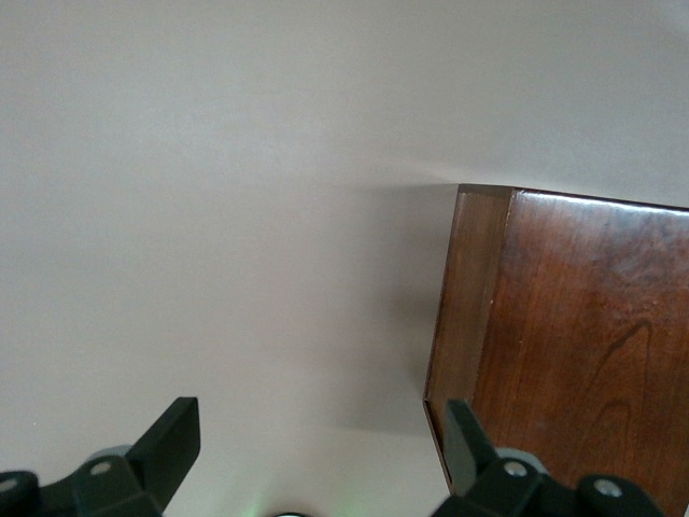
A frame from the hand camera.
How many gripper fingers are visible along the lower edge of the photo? There are two gripper fingers visible.
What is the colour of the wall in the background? Pale grey or off-white
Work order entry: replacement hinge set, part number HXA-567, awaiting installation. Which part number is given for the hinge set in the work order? HXA-567
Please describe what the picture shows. The picture shows a glossy reddish-brown wooden object on the right against a plain pale surface, with parts of a black gripper at the bottom.
Is the box at (571, 334) in excess of 80 centimetres from the lens? no
